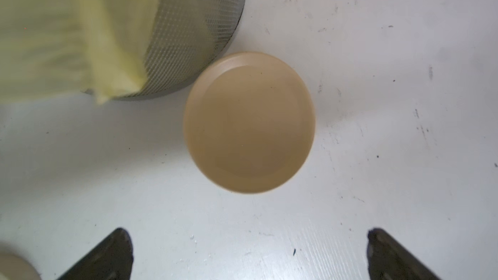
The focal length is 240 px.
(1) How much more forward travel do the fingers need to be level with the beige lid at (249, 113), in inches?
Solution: about 3 in
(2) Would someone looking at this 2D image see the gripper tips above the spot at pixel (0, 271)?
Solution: yes
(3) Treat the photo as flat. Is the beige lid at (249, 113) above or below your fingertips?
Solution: above
